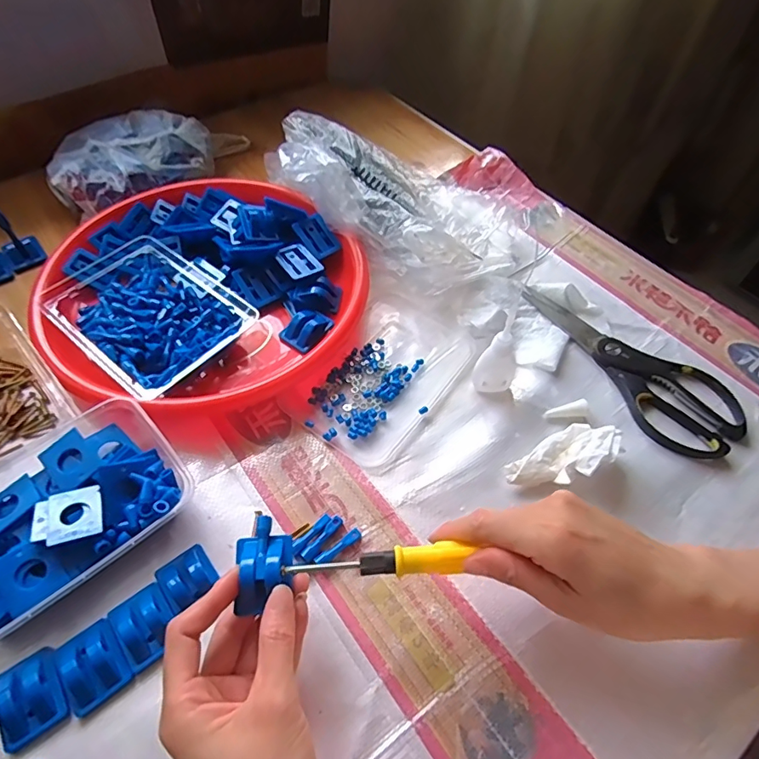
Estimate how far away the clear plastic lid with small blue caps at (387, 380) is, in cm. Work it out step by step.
Edges: (437, 310), (342, 451)
True size parallel to the image plane ≈ 15.2 cm
Size in the image = √((437 − 342)² + (451 − 310)²) = 170 px
Focal length ≈ 490 px
Distance = focal length × true size ÷ size in the image = 490 × 15.2 ÷ 170 = 43.8 cm
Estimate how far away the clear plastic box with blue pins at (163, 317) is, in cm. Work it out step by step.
Edges: (95, 259), (205, 365)
True size parallel to the image plane ≈ 14.0 cm
Size in the image = √((205 − 95)² + (365 − 259)²) = 153 px
Distance = focal length × true size ÷ size in the image = 490 × 14.0 ÷ 153 = 44.8 cm
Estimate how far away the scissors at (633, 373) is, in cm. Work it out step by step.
Edges: (523, 298), (743, 408)
True size parallel to the image plane ≈ 22.7 cm
Size in the image = √((743 − 523)² + (408 − 298)²) = 246 px
Distance = focal length × true size ÷ size in the image = 490 × 22.7 ÷ 246 = 45.2 cm
